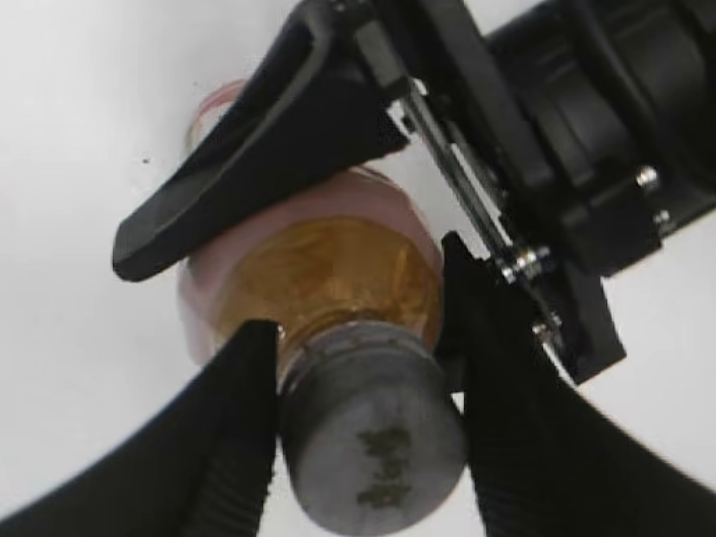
Q1. need distance the spot at [673, 0] to the spot at [595, 345]
[millimeters]
A1. 98 mm

Q2. need distance the grey cap at [374, 457] to the spot at [518, 170]
[millimeters]
A2. 61 mm

Q3. need distance the spot at [660, 484] to the spot at [699, 298]
[millimeters]
A3. 365 mm

Q4. need distance the spot at [3, 217] to the spot at [330, 519]
[millimeters]
A4. 238 mm

Q5. What's the depth of the spot at [3, 217] in this frame? [millimeters]
A5. 288 mm

Q6. How much distance separates the camera from the grey cap at [374, 457]? [millimeters]
A6. 104 mm

